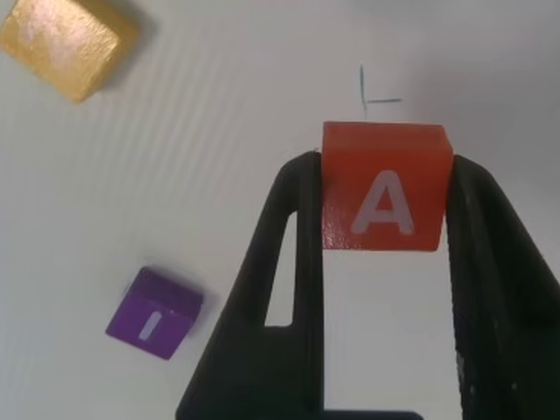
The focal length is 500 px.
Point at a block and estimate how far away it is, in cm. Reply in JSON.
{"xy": [385, 163], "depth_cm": 11.6}
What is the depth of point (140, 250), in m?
0.204
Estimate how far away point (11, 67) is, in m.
0.169
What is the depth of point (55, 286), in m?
0.213
